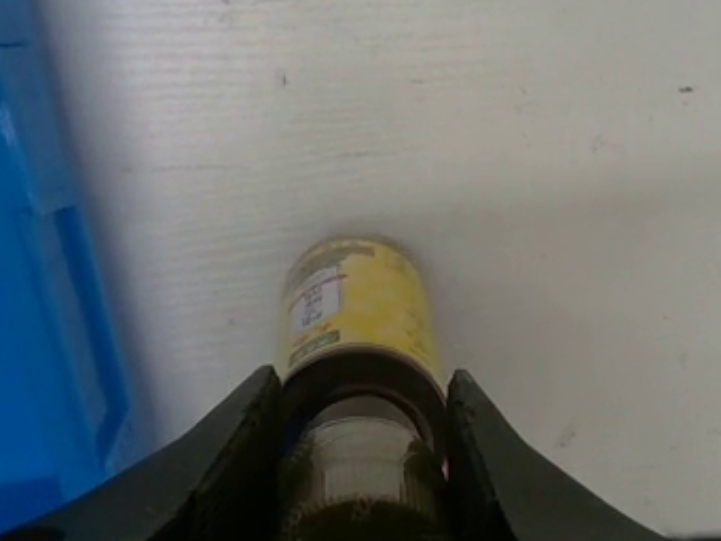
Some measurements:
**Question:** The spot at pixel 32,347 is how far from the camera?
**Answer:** 21.9 centimeters

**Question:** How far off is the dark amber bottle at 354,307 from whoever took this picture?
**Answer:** 18.0 centimeters

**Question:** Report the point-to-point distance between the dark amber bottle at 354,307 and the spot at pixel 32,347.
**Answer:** 9.4 centimeters

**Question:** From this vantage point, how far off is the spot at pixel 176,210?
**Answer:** 26.6 centimeters

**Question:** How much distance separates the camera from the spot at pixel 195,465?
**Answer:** 9.8 centimeters

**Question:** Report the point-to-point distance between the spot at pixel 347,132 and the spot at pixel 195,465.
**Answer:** 17.7 centimeters

